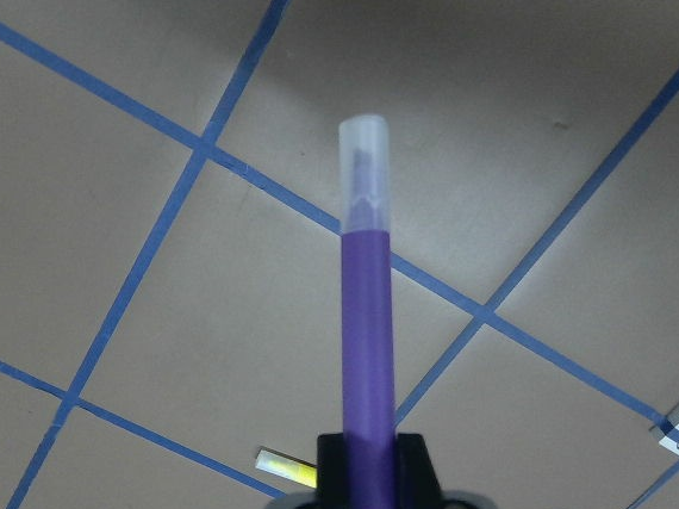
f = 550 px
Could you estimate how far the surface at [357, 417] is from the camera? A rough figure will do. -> 15cm or so.
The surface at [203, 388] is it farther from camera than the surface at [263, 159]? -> Yes
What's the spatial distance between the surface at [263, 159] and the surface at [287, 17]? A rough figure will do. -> Best guess: 9cm.
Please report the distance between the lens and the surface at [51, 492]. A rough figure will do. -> About 48cm.
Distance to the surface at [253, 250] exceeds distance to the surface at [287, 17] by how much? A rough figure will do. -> It's 6cm deeper.
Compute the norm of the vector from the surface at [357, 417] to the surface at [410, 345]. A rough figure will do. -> roughly 28cm
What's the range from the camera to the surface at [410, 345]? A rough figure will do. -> 43cm, roughly.
